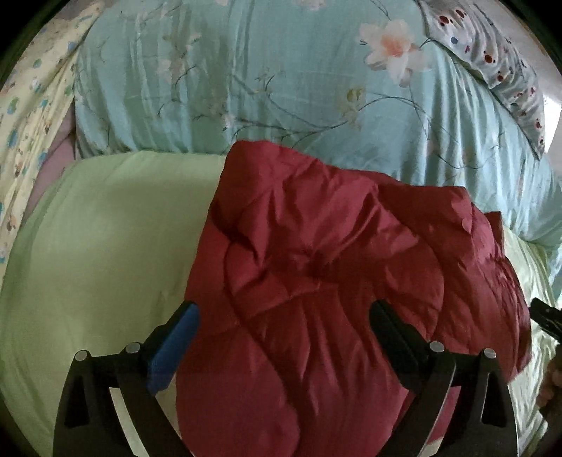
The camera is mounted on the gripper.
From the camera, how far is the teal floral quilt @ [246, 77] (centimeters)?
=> About 20.3cm
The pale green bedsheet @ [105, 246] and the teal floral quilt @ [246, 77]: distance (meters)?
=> About 0.251m
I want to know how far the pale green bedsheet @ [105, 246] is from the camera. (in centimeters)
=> About 18.3cm
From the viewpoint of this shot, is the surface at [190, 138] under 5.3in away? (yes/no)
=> No
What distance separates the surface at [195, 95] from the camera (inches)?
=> About 8.6in
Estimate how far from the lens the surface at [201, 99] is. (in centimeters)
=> About 22.4cm
